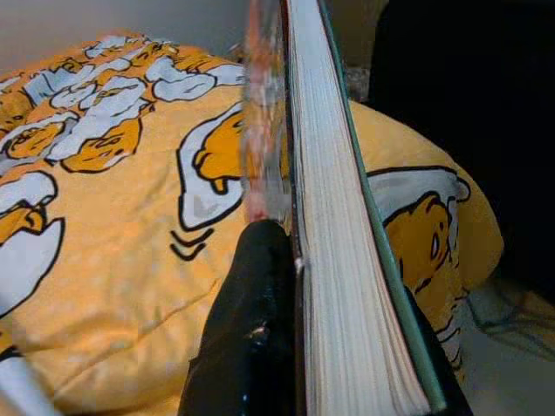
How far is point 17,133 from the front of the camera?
676 mm

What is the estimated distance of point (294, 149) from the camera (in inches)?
3.37

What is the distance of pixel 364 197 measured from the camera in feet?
0.245

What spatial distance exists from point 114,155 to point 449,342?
54.8 centimetres

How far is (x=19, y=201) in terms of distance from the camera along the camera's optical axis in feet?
1.503

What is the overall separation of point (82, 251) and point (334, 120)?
35.0cm

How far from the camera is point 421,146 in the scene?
437 mm

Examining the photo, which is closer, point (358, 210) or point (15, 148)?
point (358, 210)

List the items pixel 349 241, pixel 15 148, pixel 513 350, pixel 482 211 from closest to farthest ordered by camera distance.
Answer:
1. pixel 349 241
2. pixel 482 211
3. pixel 15 148
4. pixel 513 350

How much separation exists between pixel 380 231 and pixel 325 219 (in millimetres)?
11

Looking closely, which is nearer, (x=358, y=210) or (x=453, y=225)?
(x=358, y=210)

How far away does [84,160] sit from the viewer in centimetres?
50.2

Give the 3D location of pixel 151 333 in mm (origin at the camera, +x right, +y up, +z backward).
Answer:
(-104, -104, -291)

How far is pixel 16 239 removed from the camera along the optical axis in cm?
40.1

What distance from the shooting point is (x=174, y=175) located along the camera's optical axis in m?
0.415

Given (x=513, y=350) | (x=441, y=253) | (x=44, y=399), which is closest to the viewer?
(x=44, y=399)

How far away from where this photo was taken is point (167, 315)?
30.1cm

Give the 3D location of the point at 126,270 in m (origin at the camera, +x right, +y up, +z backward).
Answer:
(-0.139, -0.058, -0.324)

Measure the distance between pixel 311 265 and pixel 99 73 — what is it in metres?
0.956

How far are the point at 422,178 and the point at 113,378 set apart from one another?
362 millimetres

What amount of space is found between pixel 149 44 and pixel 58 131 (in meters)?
0.415

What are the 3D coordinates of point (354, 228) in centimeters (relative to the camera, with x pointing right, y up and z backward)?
(1.5, -0.4, -7.0)

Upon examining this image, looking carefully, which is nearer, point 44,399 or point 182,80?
point 44,399
